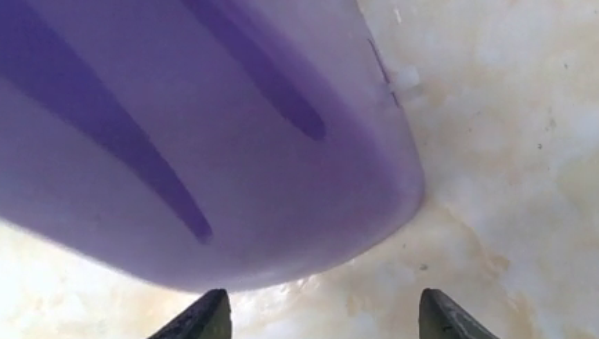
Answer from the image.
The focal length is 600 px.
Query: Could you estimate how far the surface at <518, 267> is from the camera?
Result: About 19.7 centimeters
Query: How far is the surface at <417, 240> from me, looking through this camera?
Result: About 20.6 centimeters
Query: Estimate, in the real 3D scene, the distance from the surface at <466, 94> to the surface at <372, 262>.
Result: About 6.7 centimeters
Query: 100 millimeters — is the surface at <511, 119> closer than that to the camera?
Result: Nope
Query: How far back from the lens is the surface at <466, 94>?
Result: About 20.8 centimeters
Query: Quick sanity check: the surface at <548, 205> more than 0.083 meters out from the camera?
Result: Yep
